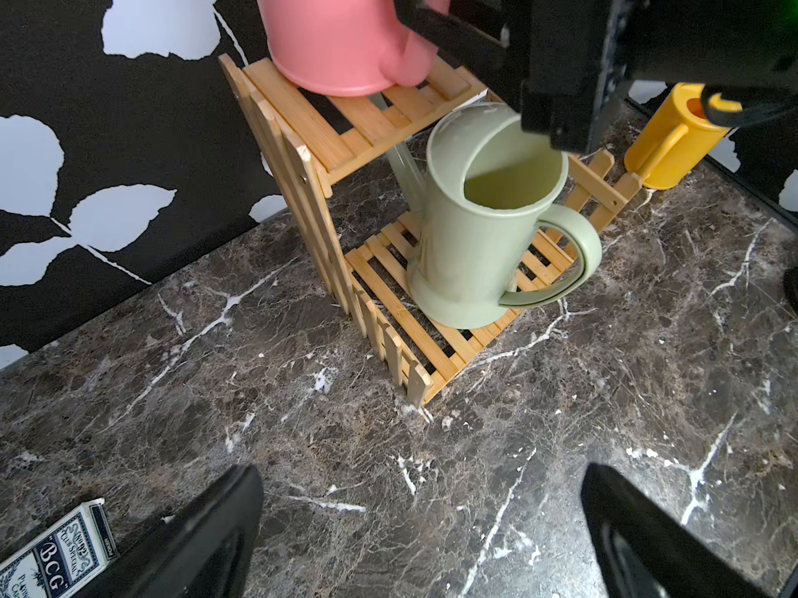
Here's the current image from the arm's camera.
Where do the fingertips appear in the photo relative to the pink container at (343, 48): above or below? Below.
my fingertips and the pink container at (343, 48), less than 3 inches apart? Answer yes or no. No.
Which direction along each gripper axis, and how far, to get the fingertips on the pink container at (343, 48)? 1.5 inches left / 4.5 inches up / 5.6 inches forward.
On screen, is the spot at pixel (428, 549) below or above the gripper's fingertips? Below.
